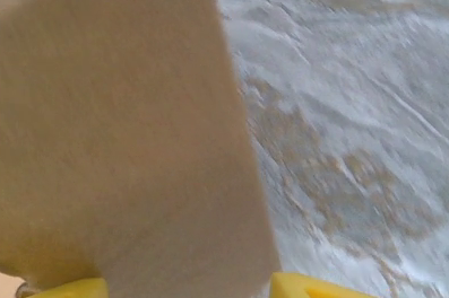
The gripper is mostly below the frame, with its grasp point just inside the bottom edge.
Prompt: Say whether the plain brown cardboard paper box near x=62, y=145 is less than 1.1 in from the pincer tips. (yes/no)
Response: no

